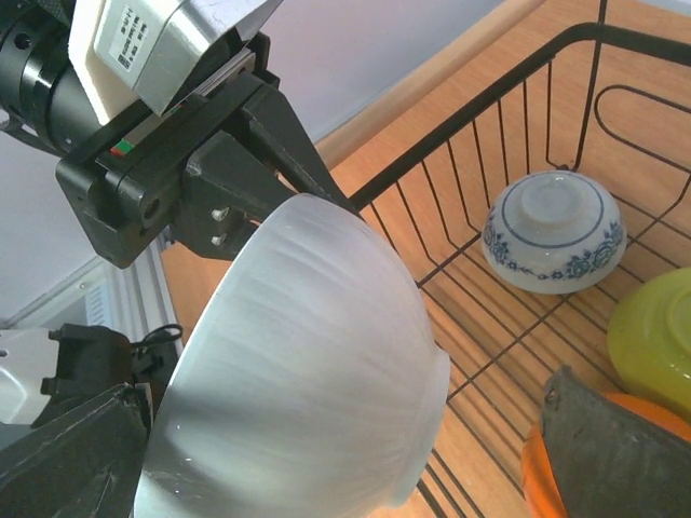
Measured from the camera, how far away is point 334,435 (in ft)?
0.333

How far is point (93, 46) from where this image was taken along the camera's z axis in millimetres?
118

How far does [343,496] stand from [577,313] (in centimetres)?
32.5

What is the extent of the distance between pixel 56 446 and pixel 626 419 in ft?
0.301

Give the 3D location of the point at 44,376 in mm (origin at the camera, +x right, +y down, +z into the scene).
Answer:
(-233, 94, 329)

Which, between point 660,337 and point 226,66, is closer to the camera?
point 226,66

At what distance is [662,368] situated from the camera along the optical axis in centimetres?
26.9

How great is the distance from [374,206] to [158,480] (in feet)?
1.344

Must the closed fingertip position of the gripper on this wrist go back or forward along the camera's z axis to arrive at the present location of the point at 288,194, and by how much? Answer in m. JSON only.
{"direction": "forward", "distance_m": 0.055}

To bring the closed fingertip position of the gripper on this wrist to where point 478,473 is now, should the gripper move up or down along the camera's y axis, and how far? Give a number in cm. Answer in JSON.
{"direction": "down", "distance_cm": 13.6}

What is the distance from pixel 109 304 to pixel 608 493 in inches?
25.10

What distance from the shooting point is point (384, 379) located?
4.35 inches

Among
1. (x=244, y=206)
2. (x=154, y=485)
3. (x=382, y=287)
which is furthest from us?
(x=244, y=206)

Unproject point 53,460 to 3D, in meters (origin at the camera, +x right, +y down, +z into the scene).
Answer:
(-0.045, 0.032, 0.065)

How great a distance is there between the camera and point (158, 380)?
47.5cm

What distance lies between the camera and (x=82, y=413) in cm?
7.4

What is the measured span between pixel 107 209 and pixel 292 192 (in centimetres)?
6.2

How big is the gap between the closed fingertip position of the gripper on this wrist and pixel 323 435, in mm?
11

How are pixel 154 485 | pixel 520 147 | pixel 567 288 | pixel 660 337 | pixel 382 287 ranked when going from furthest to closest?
pixel 520 147 → pixel 567 288 → pixel 660 337 → pixel 382 287 → pixel 154 485

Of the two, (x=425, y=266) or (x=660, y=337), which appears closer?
(x=660, y=337)

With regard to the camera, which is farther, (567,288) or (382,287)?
(567,288)

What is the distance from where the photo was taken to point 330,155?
0.291 metres

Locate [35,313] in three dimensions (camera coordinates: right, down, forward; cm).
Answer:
(-47.0, 8.8, 64.2)

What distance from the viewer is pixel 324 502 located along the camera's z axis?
0.104 m

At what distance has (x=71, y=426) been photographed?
0.070 meters

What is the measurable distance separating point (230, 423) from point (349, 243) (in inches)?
2.11

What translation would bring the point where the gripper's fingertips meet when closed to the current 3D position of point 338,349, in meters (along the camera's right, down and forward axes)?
(-0.002, -0.011, 0.007)
